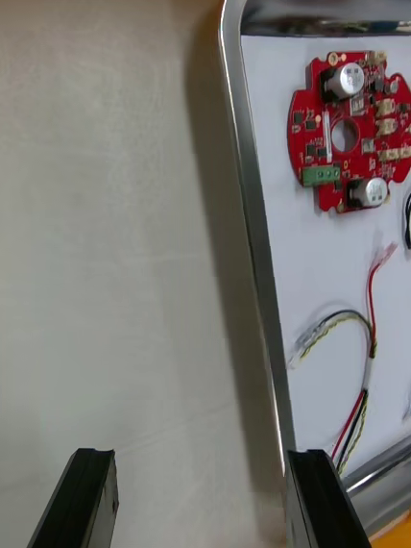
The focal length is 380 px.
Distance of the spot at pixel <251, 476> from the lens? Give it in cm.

24.4 cm from the camera.

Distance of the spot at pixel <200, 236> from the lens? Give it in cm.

20.2 cm from the camera.

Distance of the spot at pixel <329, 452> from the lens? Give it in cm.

27.5 cm from the camera.

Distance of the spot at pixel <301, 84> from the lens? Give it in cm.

21.6 cm from the camera.

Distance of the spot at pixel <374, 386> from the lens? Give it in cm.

28.5 cm from the camera.

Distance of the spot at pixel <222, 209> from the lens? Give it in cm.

20.5 cm from the camera.

